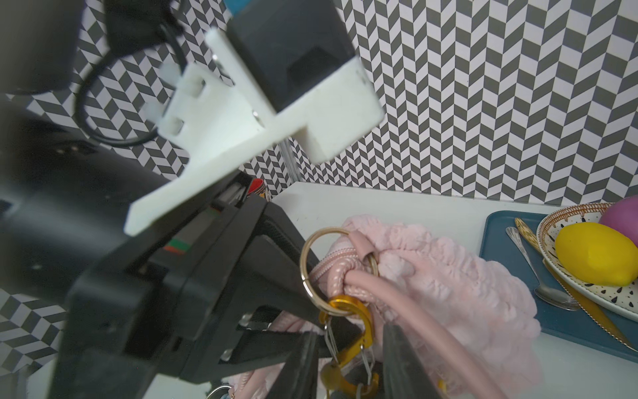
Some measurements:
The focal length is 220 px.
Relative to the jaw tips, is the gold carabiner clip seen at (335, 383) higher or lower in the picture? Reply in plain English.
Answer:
The gold carabiner clip seen at (335, 383) is lower in the picture.
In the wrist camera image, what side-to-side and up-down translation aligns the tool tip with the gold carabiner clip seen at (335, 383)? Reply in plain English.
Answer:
Jog 2 mm left and 12 mm down.
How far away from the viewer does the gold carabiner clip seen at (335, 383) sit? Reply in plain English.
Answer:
Roughly 89 mm from the viewpoint.
